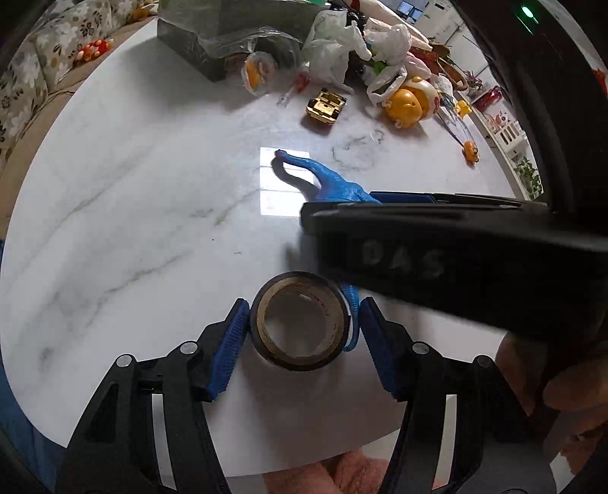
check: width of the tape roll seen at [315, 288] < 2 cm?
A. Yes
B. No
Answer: B.
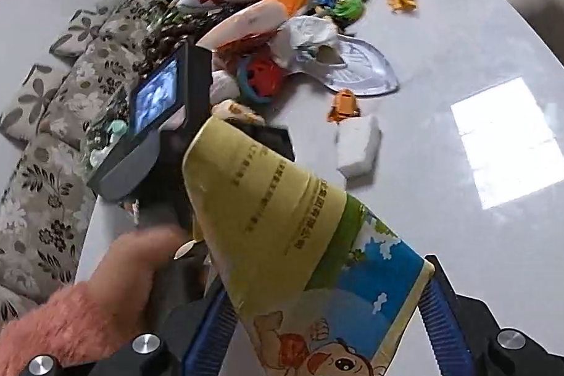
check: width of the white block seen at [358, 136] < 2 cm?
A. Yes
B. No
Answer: B.
